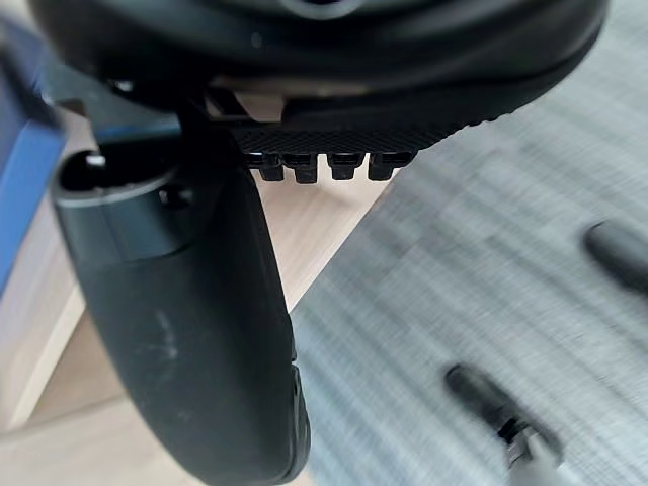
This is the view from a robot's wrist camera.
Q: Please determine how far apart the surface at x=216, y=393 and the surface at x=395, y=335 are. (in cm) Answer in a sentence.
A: That's roughly 60.1 centimeters.
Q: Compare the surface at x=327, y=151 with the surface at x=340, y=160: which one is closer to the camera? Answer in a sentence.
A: Pretty sure it's the surface at x=327, y=151.
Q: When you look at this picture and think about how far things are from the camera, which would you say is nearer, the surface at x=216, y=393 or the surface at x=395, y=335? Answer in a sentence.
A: That would be the surface at x=216, y=393.
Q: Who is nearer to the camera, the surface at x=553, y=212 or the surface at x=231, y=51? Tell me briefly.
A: the surface at x=231, y=51
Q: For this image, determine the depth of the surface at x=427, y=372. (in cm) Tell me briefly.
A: About 58.7 centimeters.
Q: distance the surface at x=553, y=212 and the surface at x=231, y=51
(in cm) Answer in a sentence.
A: It comes to 62.3 centimeters.
